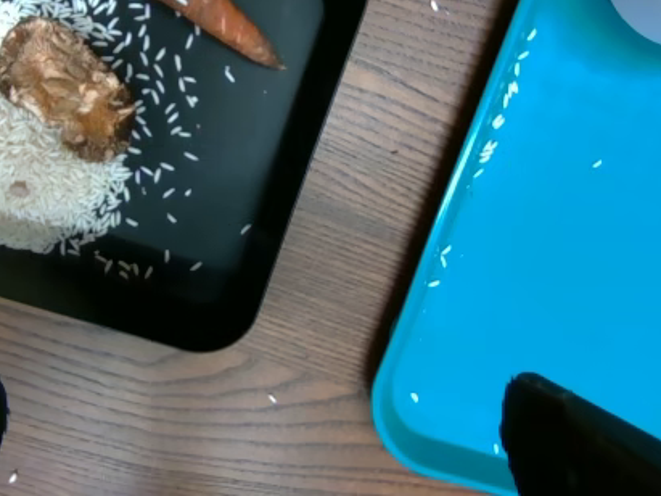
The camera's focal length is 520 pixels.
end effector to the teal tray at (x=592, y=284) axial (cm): 16.5
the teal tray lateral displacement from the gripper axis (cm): 18.4 to the right
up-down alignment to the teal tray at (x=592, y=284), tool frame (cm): 8.9 down
